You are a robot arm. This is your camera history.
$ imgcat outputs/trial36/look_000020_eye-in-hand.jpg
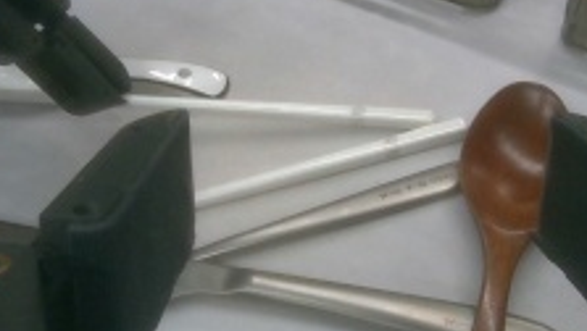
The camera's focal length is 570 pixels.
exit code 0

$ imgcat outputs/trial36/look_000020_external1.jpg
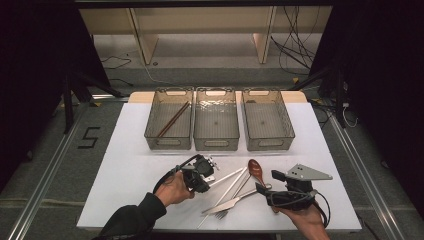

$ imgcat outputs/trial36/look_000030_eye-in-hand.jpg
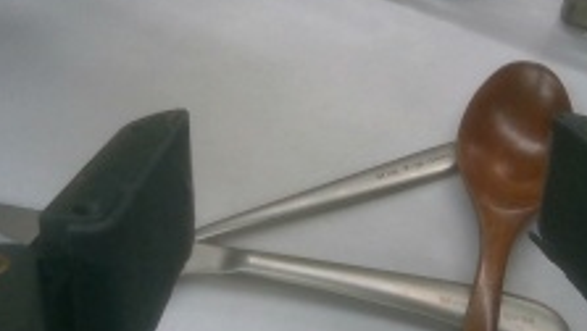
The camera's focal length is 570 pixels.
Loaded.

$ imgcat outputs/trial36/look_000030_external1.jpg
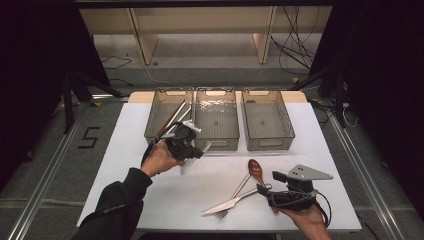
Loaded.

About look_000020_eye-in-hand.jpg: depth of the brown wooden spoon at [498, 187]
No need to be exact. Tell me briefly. Around 20 centimeters.
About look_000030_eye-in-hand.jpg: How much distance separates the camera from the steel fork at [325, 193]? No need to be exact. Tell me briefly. Maybe 22 centimeters.
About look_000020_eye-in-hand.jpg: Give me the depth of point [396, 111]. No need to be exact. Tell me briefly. 25 centimeters or so.
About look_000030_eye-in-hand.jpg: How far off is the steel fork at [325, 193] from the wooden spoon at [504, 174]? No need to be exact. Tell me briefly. Estimated: 7 centimeters.
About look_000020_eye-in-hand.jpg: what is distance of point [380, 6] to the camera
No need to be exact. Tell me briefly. Estimated at 29 centimeters.
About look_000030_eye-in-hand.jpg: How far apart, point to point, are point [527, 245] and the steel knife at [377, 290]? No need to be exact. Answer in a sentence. I'd say 5 centimeters.
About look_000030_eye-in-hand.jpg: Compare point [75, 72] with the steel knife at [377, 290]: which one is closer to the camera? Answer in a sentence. The steel knife at [377, 290] is closer to the camera.
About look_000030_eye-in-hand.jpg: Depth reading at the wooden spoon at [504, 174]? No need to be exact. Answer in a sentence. That's 20 centimeters.
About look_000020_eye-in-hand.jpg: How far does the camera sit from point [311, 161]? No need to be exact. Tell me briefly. About 24 centimeters from the camera.
